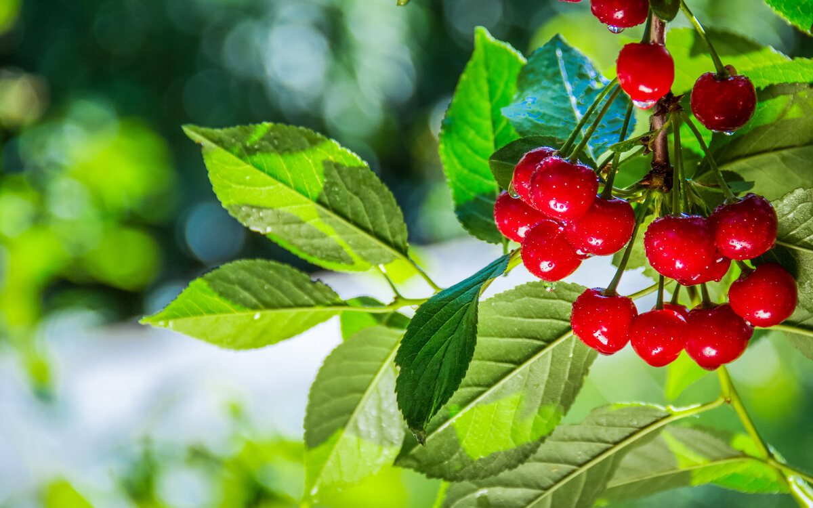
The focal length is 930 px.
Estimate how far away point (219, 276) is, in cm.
32.8
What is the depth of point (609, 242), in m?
0.256
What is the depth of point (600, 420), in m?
0.324
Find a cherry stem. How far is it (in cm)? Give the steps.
Pixel: (629, 245)
Edges: (609, 295), (650, 192)
Span in pixels = √((650 - 609)² + (295 - 192)²) = 111 px
Real span ≈ 3.3 cm
Distance = focal length · real span / span in pixels = 930 · 3.3 / 111 = 27.6 cm
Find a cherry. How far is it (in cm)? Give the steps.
Pixel: (562, 188)
Edges: (531, 184), (595, 192)
Span in pixels = √((595 - 531)² + (192 - 184)²) = 64 px
Real span ≈ 1.8 cm
Distance = focal length · real span / span in pixels = 930 · 1.8 / 64 = 26.2 cm
